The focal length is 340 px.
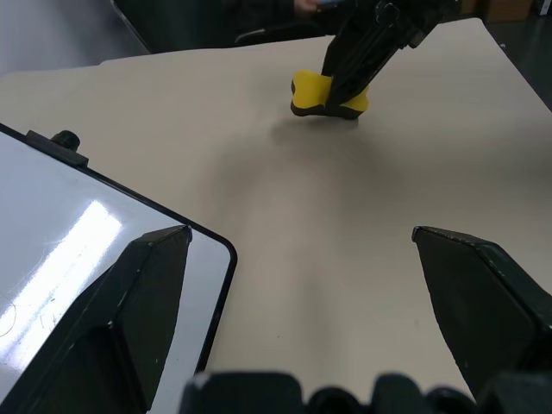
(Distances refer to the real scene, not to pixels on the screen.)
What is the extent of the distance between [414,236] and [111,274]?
0.086 metres

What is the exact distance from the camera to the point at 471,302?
7.4cm

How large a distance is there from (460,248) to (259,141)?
0.303 metres

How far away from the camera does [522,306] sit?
62 millimetres

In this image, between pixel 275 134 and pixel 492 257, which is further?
pixel 275 134

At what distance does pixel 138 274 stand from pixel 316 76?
0.905 feet

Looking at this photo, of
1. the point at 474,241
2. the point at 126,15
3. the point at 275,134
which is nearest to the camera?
the point at 474,241

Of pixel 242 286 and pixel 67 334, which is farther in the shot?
pixel 242 286

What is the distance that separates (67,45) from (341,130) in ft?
2.792

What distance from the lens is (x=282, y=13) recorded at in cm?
83.4

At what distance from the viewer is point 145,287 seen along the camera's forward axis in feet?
0.226

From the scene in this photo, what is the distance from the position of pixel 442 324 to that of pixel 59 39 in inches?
41.69

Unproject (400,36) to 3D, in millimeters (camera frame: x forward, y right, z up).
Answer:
(250, 92, 128)

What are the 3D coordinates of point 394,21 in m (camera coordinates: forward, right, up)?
(0.240, 0.085, 0.134)

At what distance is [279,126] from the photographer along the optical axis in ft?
1.235

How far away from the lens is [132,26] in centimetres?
85.7

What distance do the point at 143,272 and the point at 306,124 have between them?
1.053ft

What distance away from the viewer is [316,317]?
213 mm

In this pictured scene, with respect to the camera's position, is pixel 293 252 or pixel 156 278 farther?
pixel 293 252

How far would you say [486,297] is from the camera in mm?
70

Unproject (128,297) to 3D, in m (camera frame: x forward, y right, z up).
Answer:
(0.063, -0.027, -0.016)

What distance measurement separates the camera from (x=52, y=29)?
83.2 cm

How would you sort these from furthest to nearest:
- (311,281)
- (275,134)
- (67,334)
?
(275,134) → (311,281) → (67,334)
